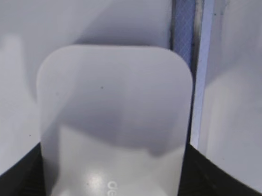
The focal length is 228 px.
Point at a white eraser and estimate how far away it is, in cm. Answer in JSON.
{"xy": [113, 130], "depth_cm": 9.6}
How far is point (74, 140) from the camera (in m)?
0.097
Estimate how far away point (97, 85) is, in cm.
9.1
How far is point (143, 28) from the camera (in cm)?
10.9
